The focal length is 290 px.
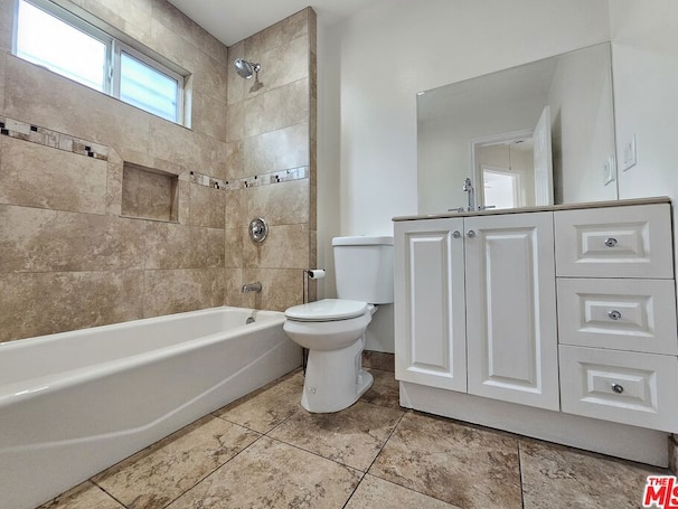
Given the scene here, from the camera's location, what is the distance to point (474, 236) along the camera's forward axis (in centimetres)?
115

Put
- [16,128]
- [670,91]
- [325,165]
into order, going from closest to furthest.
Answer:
[670,91], [16,128], [325,165]

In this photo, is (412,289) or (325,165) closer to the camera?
(412,289)

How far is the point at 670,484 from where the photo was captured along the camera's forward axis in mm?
843

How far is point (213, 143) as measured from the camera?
2205 mm

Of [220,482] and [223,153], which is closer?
[220,482]

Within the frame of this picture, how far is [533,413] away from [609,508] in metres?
0.32

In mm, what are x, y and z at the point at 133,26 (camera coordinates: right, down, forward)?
(-1231, -1374, 1761)

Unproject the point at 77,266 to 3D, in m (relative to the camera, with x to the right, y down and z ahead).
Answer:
(-1.33, 0.06, 1.52)

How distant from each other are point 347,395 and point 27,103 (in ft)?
6.58

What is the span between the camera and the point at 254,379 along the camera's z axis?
1.58 metres

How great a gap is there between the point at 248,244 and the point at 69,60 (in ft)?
4.51

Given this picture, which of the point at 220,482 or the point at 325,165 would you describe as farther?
the point at 325,165

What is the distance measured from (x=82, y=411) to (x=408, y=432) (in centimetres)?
113

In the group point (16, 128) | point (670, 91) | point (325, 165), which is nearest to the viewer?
point (670, 91)

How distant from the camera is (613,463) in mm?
949

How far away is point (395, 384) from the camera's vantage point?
1.63 metres

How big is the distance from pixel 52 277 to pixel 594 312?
90.5 inches

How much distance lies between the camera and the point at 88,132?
156 centimetres

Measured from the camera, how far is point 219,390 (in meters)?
1.39

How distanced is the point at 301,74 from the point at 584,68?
5.26ft

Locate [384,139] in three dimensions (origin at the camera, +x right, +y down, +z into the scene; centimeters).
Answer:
(30, -75, 188)

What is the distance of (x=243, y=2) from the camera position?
75.1 inches
